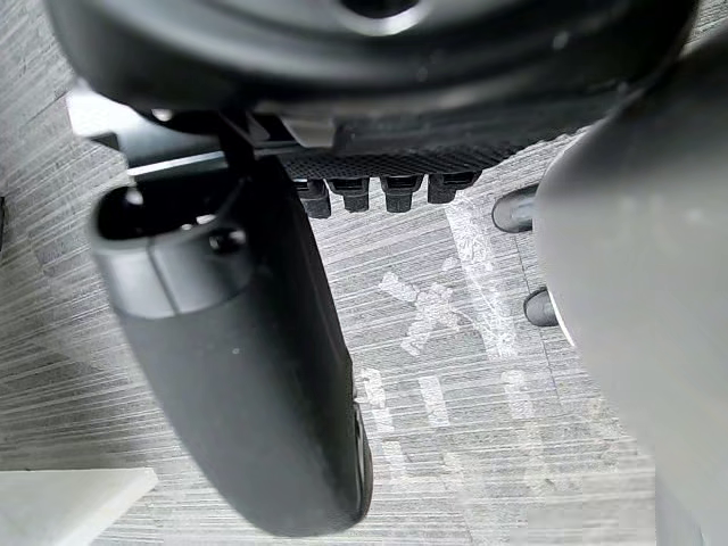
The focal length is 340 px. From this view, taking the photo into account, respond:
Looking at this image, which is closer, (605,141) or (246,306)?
(246,306)

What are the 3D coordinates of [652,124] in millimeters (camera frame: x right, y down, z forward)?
(89, -49, 107)

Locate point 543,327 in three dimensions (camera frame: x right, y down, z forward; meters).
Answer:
(0.282, 0.077, 0.560)

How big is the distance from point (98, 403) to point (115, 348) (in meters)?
0.216

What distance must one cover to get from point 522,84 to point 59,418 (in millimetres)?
1500

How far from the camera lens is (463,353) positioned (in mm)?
614

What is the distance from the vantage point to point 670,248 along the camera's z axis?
0.116 metres

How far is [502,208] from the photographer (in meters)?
0.529

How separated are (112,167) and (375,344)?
0.717 m

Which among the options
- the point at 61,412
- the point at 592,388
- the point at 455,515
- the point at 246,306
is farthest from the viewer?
the point at 61,412

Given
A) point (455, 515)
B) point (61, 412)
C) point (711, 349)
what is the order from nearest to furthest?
point (711, 349), point (455, 515), point (61, 412)

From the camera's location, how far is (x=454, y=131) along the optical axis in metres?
0.058

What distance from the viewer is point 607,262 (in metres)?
0.142

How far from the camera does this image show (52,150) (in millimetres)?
831

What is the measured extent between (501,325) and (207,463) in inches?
22.70

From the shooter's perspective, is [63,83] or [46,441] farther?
[46,441]

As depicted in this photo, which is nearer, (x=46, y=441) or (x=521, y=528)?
(x=521, y=528)

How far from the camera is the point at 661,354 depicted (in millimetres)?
138

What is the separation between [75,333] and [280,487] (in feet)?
3.931

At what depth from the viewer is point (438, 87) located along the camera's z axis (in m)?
0.047

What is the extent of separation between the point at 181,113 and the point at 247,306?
0.098 feet

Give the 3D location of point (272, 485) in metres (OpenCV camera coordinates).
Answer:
(-0.018, 0.039, 0.065)

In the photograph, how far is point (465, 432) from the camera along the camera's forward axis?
2.125 ft
